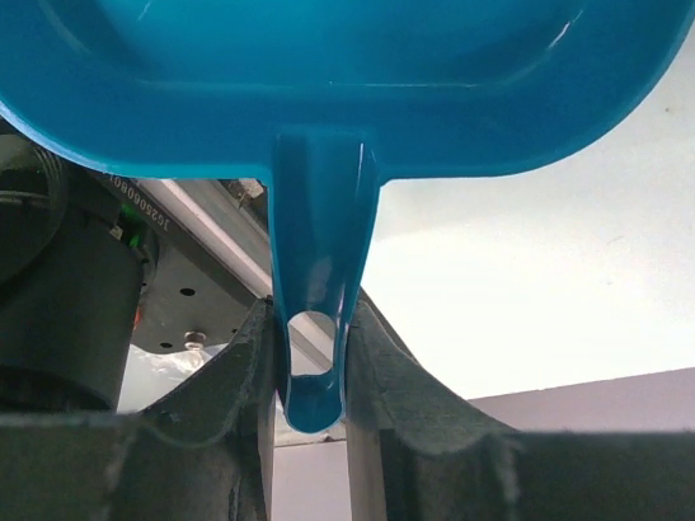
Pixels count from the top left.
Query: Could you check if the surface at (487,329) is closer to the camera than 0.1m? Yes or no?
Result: No.
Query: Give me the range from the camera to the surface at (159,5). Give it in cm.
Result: 10.0cm.
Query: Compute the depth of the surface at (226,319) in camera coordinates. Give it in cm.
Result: 25.1cm.
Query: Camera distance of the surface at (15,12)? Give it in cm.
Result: 8.9cm.
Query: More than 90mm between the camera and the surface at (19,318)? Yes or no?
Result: Yes.
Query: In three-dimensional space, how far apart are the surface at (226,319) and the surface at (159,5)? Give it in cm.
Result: 17.0cm.
